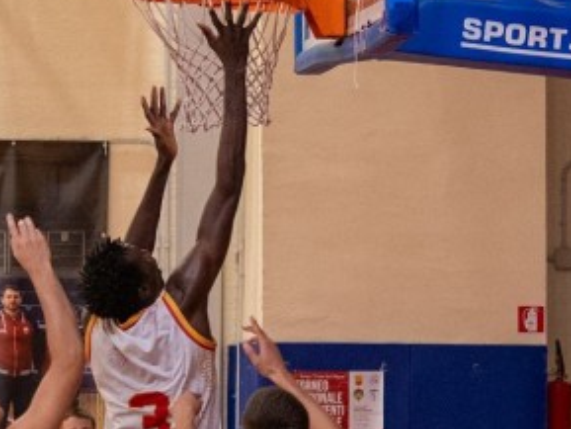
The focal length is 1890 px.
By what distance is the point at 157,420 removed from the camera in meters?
6.36

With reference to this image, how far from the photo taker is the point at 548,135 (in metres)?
12.9

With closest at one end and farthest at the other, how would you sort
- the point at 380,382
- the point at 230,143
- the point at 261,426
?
the point at 261,426 → the point at 230,143 → the point at 380,382

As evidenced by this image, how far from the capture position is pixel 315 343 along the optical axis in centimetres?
1147

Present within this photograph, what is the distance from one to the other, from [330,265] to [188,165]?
56.3 inches

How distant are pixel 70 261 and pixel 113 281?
6.53 m

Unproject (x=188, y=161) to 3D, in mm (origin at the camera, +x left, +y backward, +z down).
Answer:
(636, -12429, -351)

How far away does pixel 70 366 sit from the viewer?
5.29 metres

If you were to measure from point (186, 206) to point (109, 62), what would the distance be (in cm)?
119

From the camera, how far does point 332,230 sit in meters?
11.6

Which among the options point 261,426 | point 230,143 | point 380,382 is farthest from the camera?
point 380,382

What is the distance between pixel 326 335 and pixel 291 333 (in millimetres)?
223

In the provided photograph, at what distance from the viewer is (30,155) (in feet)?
41.5

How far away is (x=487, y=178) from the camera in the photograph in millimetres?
11707

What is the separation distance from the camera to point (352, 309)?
11529 millimetres

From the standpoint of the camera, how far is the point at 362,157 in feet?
38.1

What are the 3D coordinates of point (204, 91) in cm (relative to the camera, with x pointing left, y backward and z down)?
(45, -1043, -68)

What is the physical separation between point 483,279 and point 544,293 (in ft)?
1.29

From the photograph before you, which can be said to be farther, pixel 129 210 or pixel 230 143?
pixel 129 210

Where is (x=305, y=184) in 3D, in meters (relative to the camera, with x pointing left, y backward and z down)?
(-0.12, -11.57, -0.18)

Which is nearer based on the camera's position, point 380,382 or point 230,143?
point 230,143

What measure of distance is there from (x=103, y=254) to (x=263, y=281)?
5.38m
